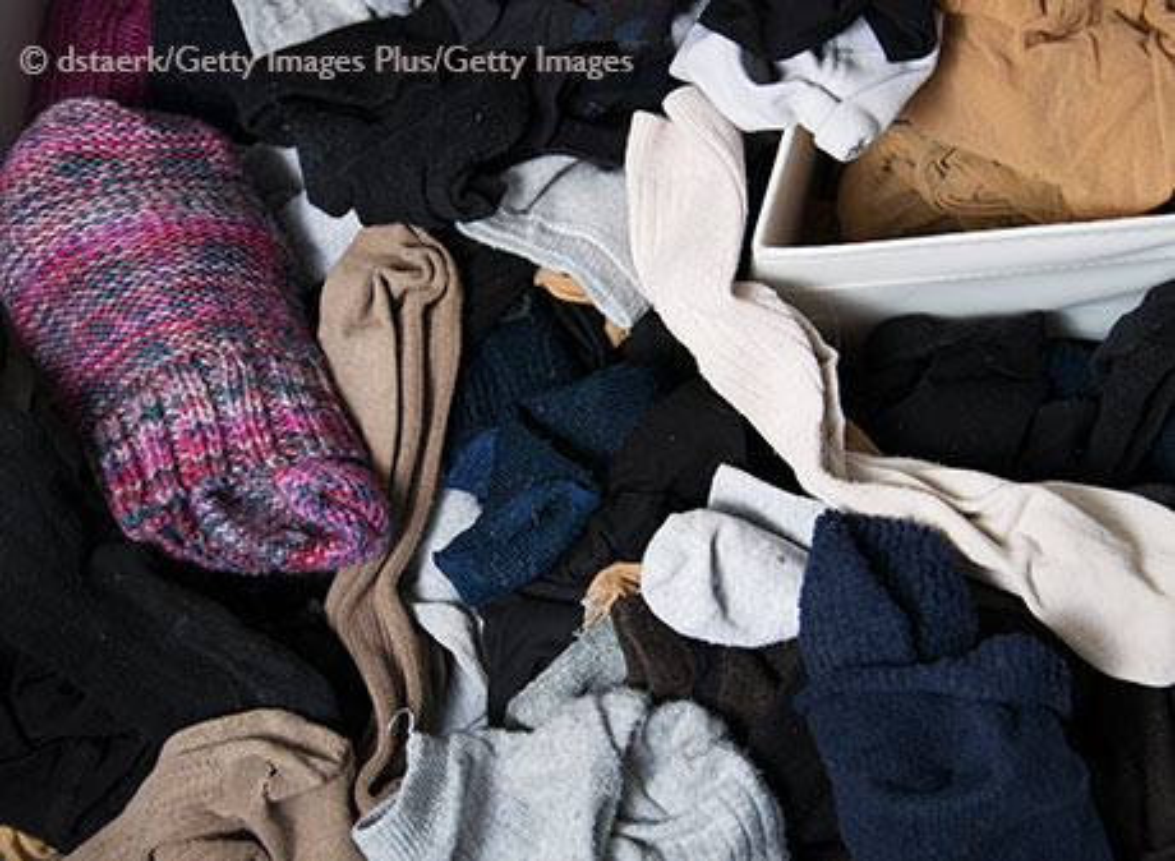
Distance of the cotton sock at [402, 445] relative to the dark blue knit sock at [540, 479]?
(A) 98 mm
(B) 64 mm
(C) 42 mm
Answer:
A
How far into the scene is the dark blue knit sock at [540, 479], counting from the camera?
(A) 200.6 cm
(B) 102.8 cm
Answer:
B
